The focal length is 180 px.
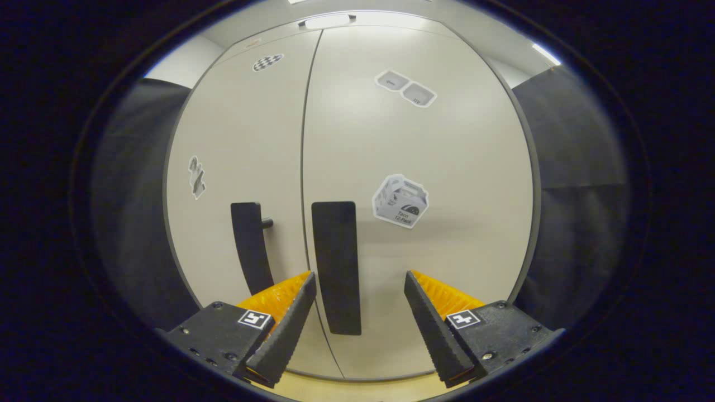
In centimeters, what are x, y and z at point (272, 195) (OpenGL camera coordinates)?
(-7.9, 1.0, -15.1)

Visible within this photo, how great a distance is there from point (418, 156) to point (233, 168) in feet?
0.593

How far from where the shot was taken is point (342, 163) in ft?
0.481

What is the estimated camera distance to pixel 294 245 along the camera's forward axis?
155mm

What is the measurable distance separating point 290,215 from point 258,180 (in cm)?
5.1

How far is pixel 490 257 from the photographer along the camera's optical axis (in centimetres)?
14.9

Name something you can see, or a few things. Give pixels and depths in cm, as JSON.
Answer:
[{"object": "tall beige double-door shoe cabinet", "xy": [447, 184], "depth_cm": 14.4}]

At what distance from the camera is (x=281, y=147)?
5.77 inches

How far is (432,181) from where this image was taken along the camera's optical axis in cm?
14.5

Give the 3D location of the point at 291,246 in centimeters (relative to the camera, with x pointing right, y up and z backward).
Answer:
(-6.3, -4.4, -15.5)

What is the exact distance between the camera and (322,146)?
146 millimetres

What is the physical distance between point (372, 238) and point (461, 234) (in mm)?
86

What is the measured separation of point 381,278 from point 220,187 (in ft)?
0.644

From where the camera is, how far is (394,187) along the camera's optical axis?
0.147 metres

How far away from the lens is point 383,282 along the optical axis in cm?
15.5
